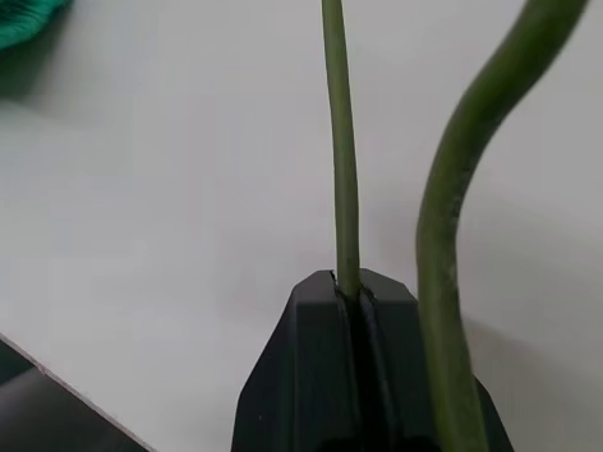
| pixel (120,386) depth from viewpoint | 13.6cm |
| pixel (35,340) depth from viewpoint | 14.4cm |
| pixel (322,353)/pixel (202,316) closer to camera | Pixel (322,353) |
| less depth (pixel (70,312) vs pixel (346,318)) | Pixel (346,318) |
